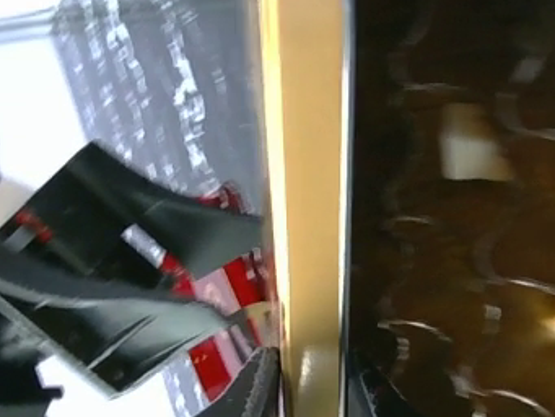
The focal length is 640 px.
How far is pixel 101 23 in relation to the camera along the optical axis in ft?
2.281

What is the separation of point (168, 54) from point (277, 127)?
18.03 inches

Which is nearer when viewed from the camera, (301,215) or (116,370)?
(301,215)

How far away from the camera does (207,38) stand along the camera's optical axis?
452 millimetres

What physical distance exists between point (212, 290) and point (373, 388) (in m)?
0.431

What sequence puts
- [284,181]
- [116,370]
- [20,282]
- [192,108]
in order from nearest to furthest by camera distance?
[284,181], [20,282], [116,370], [192,108]

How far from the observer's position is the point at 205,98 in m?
0.487

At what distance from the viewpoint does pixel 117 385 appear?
321 millimetres

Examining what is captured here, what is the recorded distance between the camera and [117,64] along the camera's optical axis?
2.263 ft

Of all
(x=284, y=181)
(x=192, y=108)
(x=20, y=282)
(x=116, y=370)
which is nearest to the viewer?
(x=284, y=181)

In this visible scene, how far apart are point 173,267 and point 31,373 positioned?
0.128 meters

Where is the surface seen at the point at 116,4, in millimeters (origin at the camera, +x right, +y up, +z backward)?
(-150, 190, -631)

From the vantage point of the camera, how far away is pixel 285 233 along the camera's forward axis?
0.107 metres

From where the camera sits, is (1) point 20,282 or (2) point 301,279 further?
(1) point 20,282

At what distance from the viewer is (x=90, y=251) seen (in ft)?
1.159

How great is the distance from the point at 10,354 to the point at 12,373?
2.8 centimetres

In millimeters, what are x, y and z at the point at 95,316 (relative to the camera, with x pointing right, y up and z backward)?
(-89, -53, -313)

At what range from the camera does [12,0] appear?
3.003 feet

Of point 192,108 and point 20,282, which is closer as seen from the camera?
point 20,282

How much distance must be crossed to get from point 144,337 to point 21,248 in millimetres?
83

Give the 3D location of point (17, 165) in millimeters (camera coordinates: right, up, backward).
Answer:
(-396, 63, -1007)

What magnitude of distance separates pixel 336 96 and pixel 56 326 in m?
0.255

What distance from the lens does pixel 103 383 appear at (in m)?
0.318
